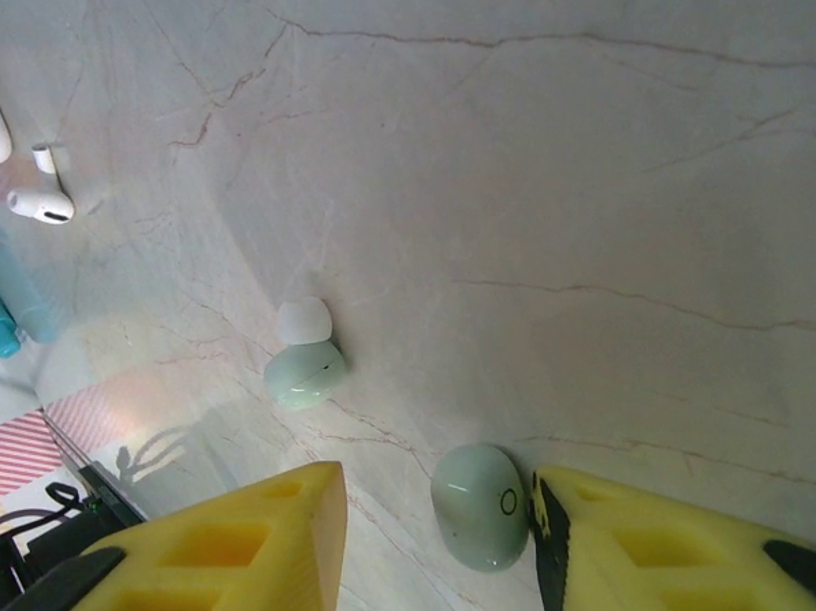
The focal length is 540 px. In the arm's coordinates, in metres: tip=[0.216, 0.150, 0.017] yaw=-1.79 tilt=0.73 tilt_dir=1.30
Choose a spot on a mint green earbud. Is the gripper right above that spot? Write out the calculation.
Mint green earbud: pixel (480, 507)
Spot straight below the gripper: (441, 488)
Gap right in the picture ~ 0.008 m
Gap up in the picture ~ 0.000 m
Picture right, in the arm's axes = (cos(yaw), sin(yaw)) = (cos(-1.79), sin(-1.79)) = (-0.217, -0.976)
Picture up, in the arm's axes = (-sin(yaw), cos(yaw)) = (0.976, -0.217)
Move = gap right * picture right + gap up * picture up = 0.008 * (-0.217, -0.976) + 0.000 * (0.976, -0.217) = (-0.002, -0.008) m
Goal = tip + move = (0.216, 0.150) + (-0.002, -0.008) = (0.214, 0.142) m
Length of the move = sqrt((-0.002)**2 + (-0.008)**2) = 0.008 m
Lined up (within 0.02 m)? 0.008 < 0.02, so yes
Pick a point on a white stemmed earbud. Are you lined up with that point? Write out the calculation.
White stemmed earbud: pixel (38, 198)
Spot straight below the gripper: (441, 488)
Gap right in the picture ~ -0.220 m
Gap up in the picture ~ 0.016 m
Picture right, in the arm's axes = (cos(yaw), sin(yaw)) = (cos(-1.79), sin(-1.79)) = (-0.217, -0.976)
Picture up, in the arm's axes = (-sin(yaw), cos(yaw)) = (0.976, -0.217)
Move = gap right * picture right + gap up * picture up = -0.220 * (-0.217, -0.976) + 0.016 * (0.976, -0.217) = (0.063, 0.211) m
Goal = tip + move = (0.216, 0.150) + (0.063, 0.211) = (0.279, 0.361) m
Length of the move = sqrt(0.063**2 + 0.211**2) = 0.220 m
Lined up (within 0.02 m)? 0.220 >= 0.02, so no
